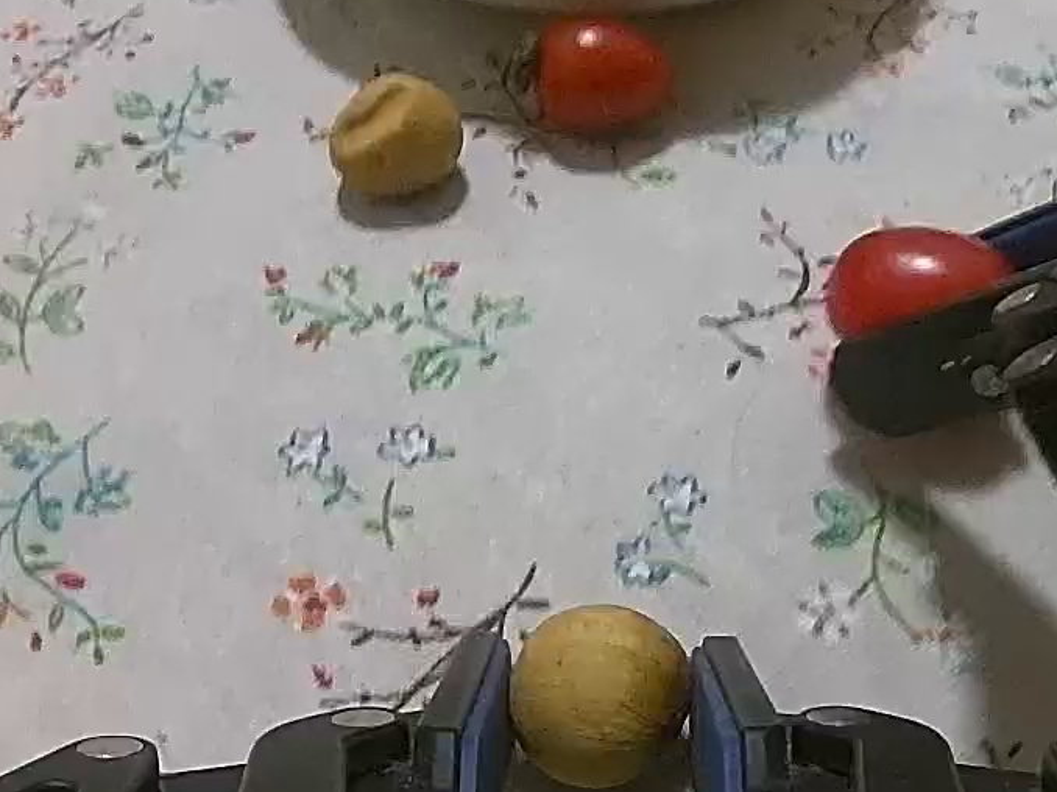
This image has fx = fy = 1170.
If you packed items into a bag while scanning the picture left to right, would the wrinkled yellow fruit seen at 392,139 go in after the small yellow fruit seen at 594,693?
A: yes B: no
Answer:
B: no
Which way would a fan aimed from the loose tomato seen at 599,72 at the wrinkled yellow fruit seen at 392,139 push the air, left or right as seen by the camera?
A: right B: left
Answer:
B: left
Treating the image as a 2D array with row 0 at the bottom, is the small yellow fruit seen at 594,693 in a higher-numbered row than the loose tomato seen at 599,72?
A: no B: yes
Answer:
A: no
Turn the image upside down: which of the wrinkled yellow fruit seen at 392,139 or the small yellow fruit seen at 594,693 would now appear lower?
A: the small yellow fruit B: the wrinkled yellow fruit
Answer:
B: the wrinkled yellow fruit
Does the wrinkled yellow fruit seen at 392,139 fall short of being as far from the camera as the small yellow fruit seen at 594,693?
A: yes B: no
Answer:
B: no
